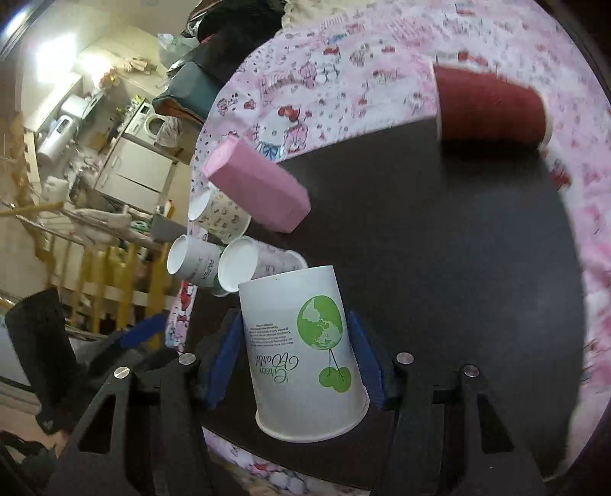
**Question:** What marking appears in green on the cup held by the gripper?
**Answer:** A globe design with leaf-like shapes

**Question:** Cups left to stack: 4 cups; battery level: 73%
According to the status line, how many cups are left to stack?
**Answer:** There are 4 cups left to stack.

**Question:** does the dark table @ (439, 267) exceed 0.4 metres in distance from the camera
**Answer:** no

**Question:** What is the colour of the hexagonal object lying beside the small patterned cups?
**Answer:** The hexagonal object is pink.

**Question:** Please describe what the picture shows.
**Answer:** A gripper holds a white paper cup upside down above a dark surface on a pink patterned cloth, with several other cups and a pink object nearby and a cluttered room in the background.

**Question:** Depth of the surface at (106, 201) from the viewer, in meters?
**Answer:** about 1.810 metres

